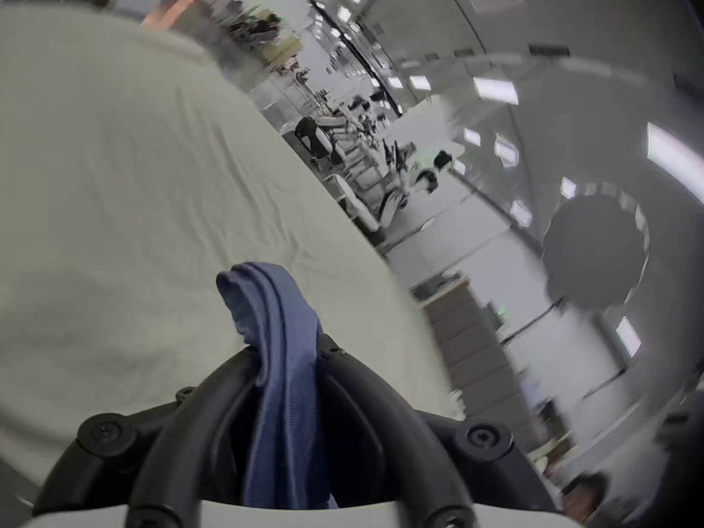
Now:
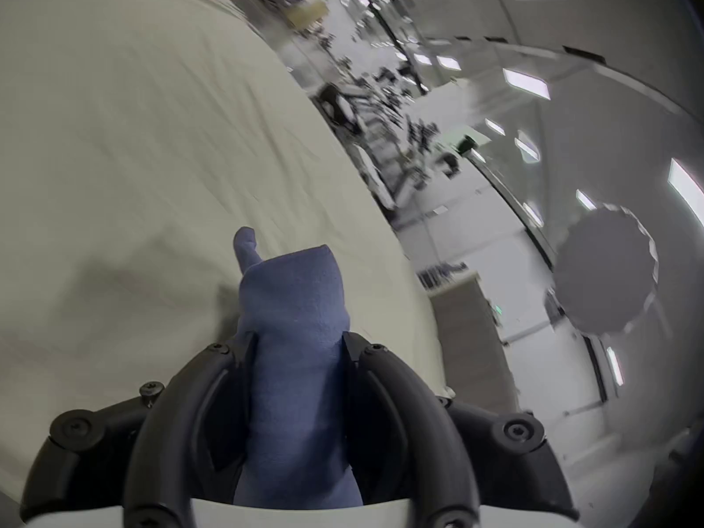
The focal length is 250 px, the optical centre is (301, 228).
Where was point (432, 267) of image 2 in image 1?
[426, 281]
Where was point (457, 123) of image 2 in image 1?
[433, 139]
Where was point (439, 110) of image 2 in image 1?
[414, 130]
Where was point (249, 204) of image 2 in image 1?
[218, 236]
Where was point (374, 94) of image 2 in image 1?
[350, 122]
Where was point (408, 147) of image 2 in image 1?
[387, 169]
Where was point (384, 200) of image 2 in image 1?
[367, 223]
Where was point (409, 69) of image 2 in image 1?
[383, 94]
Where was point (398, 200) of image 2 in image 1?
[382, 221]
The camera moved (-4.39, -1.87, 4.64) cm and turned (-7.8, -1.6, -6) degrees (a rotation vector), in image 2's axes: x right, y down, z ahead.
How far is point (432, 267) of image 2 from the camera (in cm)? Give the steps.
Same point in image 1: (426, 281)
Lens distortion: too large to triangulate
Depth ≈ 289.7 cm
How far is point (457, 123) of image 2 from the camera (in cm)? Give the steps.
Same point in image 1: (433, 139)
Lens distortion: too large to triangulate
Depth ≈ 507.9 cm
